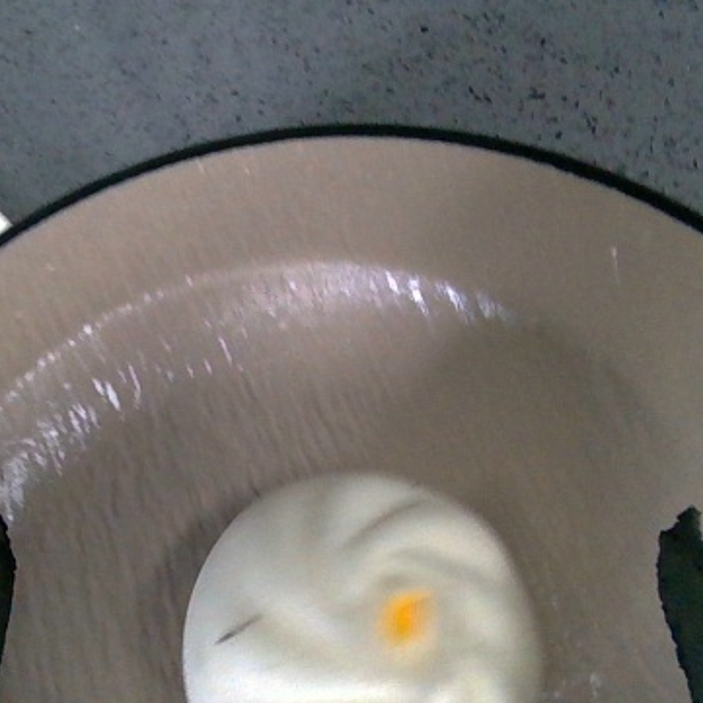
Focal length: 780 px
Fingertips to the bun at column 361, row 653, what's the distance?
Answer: 2.0 centimetres
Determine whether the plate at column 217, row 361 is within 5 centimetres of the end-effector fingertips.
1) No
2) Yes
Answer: 1)
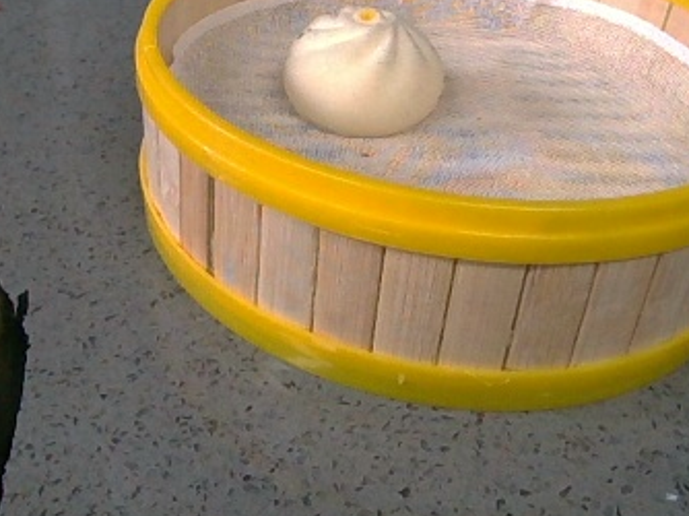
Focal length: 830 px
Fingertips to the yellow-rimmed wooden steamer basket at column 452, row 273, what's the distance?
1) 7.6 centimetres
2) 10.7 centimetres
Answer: 2)
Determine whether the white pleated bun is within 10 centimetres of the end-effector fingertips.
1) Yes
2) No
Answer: 2)
